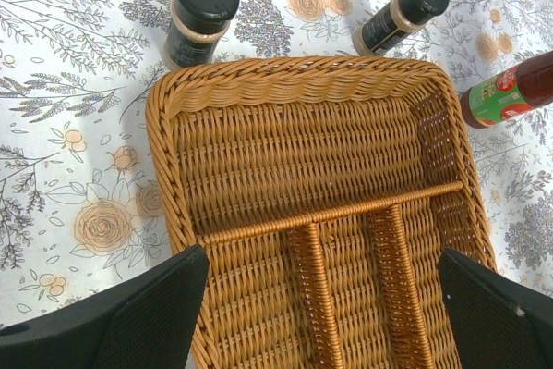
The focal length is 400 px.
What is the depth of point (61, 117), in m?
0.297
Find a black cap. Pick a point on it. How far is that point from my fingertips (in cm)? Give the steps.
Where the fingertips would meet: at (324, 253), depth ~ 14.9 cm
Black cap: at (211, 11), depth ~ 25.1 cm
Forward = object depth - fingertip depth = 25.1 - 14.9 = 10.2 cm
Right of the fingertips ~ -7.3 cm
Down from the fingertips ~ -14.0 cm
Distance = sqrt(forward**2 + right**2 + down**2) = sqrt(10.2**2 + (-7.3)**2 + (-14.0)**2) = 18.8 cm
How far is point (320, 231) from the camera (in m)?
0.374
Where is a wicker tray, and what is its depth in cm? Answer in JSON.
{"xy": [318, 176], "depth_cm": 38.1}
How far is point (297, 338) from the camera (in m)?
0.355
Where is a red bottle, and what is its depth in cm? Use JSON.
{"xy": [535, 82], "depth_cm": 40.2}
